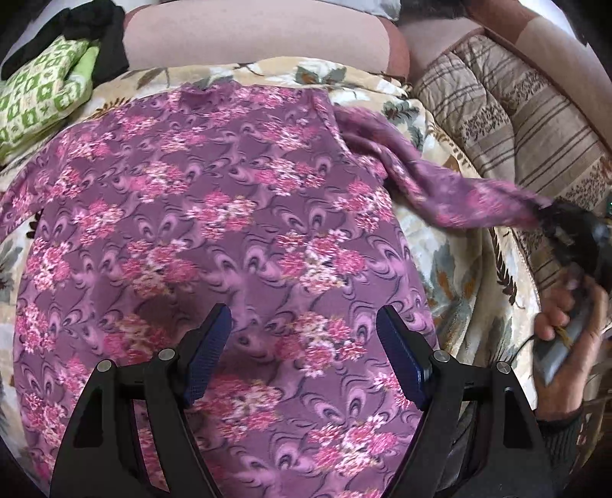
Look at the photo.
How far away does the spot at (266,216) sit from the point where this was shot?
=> ~8.7 inches
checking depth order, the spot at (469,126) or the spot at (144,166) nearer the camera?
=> the spot at (144,166)
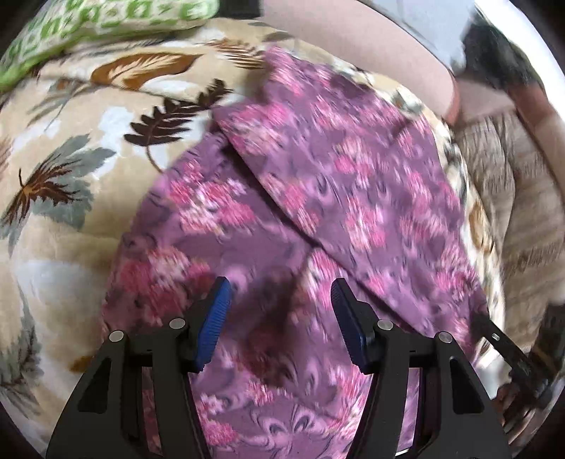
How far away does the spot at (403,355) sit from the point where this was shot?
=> ~2.6 inches
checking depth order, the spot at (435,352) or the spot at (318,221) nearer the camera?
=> the spot at (435,352)
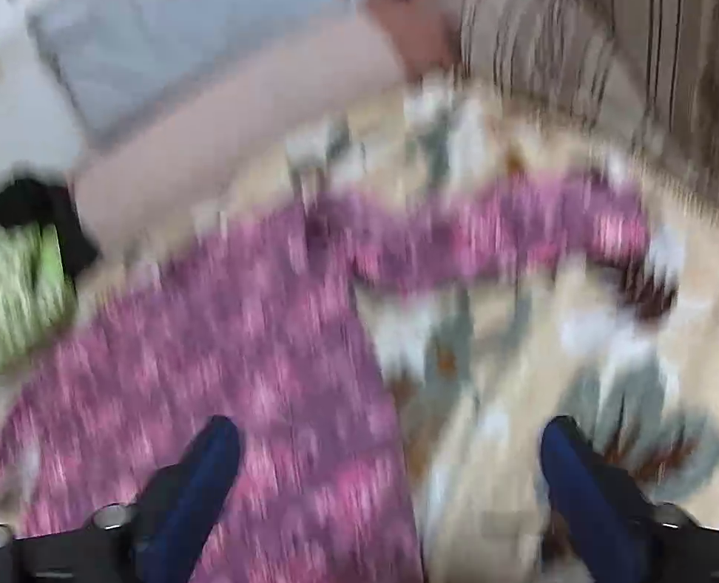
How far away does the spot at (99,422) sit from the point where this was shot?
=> ~18.5 inches
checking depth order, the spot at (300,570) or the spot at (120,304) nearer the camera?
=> the spot at (300,570)
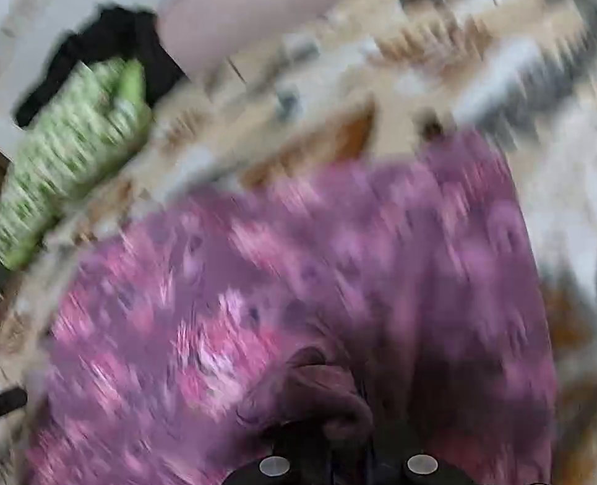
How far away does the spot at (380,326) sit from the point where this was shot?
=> ~5.5 inches
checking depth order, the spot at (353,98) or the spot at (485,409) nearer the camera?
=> the spot at (485,409)
